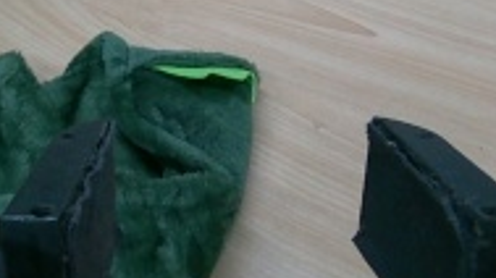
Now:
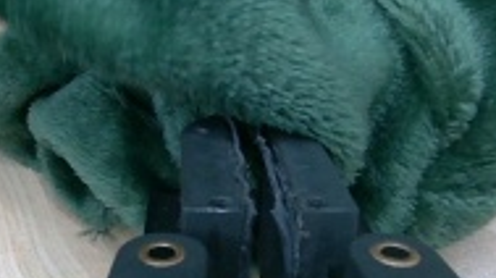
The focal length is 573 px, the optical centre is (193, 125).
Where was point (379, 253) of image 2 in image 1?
on the gripper
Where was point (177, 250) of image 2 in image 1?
on the gripper
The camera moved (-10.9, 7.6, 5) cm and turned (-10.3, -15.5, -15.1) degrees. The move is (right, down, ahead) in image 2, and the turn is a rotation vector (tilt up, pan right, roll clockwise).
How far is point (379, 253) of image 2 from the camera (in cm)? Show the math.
In image 1: it moves with the camera, so can't triangulate
Depth ≈ 7.0 cm
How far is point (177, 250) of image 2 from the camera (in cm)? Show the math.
In image 1: it moves with the camera, so can't triangulate
Depth ≈ 7.1 cm
